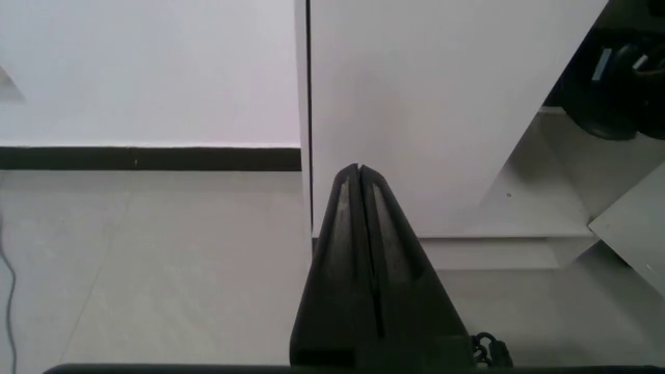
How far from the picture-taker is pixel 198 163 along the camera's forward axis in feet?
2.581

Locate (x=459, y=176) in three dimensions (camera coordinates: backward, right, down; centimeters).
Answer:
(-45.3, 17.3, -2.1)

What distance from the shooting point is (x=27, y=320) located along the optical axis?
0.605 meters

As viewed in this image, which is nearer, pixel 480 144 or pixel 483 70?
pixel 483 70

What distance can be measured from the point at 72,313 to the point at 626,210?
0.978 m

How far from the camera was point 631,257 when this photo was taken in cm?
55.0

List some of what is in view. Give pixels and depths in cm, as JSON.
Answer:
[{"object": "floor", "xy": [155, 270], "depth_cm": 66.8}]

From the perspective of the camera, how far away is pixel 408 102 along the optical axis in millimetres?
356

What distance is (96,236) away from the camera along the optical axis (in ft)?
2.312

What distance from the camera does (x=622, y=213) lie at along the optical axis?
54.3 cm

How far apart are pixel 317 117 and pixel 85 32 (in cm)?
49.0

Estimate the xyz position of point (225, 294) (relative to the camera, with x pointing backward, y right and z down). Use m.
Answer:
(-0.648, -0.201, 0.197)

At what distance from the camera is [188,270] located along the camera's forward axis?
0.671 metres

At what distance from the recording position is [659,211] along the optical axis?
1.625 feet

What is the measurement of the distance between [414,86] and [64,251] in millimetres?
750

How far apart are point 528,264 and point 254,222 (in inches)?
23.47

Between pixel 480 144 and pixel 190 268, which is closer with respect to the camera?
pixel 480 144

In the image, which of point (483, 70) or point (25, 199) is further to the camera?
point (25, 199)
